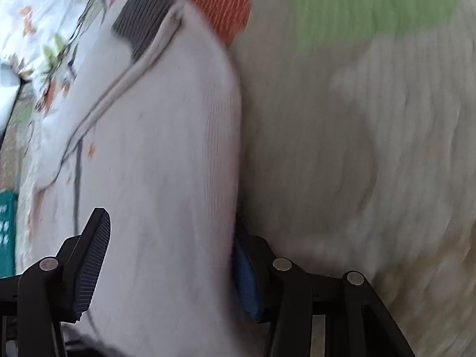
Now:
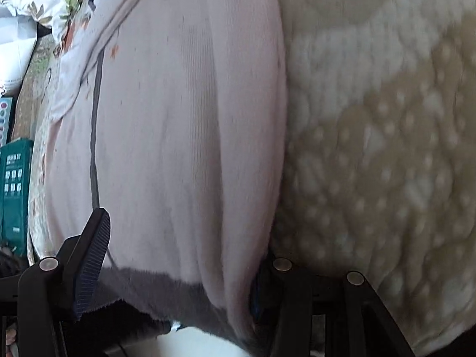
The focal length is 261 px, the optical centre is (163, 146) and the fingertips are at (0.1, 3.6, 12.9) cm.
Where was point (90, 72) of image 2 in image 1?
[70, 155]
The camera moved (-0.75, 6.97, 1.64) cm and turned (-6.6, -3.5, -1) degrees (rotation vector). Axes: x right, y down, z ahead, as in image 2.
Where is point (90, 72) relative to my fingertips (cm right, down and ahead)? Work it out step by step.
Match in image 1: (70, 155)
Lens distortion: too large to triangulate
Depth ≈ 33.1 cm
Right of the camera ≈ -9.8 cm
Down from the camera ≈ -9.9 cm
From the fingertips = (right, down, depth) − fingertips = (-9.8, -9.9, 33.1) − (0.1, 3.6, 12.9) = (-9.9, -13.5, 20.2) cm
Would closing now pinch that exact spot? no
